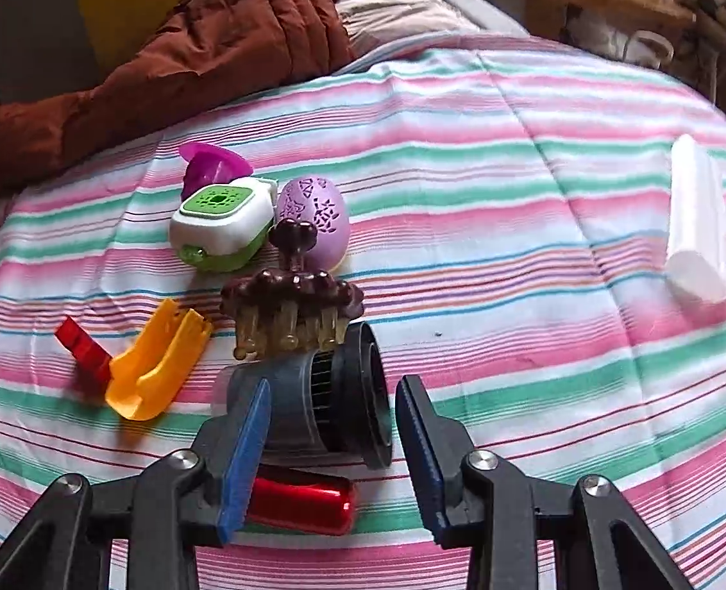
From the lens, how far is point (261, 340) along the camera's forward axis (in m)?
0.151

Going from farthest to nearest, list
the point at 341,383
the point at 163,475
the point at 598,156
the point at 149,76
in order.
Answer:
the point at 149,76 → the point at 598,156 → the point at 341,383 → the point at 163,475

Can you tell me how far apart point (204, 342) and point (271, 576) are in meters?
0.124

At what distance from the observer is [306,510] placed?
0.434 feet

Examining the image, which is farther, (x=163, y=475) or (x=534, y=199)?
(x=534, y=199)

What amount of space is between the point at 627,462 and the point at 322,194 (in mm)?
218

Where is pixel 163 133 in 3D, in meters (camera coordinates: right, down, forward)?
(-0.199, -0.163, 0.335)

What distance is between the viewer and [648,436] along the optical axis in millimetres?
146

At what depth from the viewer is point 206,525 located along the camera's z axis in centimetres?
6.2

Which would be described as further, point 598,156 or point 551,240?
point 598,156

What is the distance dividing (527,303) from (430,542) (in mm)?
127

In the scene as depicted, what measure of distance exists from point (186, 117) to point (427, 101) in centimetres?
23.6

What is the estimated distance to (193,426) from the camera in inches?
6.92

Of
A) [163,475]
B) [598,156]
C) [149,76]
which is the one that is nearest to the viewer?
[163,475]

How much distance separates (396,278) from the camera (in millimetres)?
216

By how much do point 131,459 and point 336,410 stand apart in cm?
12.2

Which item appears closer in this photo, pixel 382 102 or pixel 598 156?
pixel 598 156

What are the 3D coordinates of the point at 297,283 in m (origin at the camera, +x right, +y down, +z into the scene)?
(-0.025, -0.005, 0.150)

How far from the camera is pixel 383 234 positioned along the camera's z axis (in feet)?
0.763

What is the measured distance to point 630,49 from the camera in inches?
23.00

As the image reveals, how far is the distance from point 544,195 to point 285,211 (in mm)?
170

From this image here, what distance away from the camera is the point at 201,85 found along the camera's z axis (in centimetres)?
32.1

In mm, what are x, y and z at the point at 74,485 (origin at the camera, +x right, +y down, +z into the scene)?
(-60, 42, 60)
